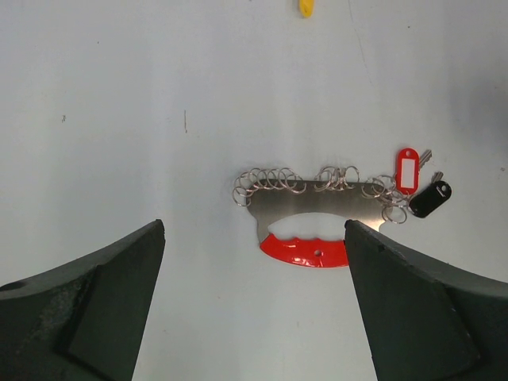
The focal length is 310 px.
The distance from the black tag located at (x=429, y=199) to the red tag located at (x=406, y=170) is 0.037 meters.
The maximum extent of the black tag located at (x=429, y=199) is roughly 0.049 meters.
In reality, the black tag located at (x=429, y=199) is 0.022 meters wide.
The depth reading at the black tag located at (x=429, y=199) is 0.314 meters.
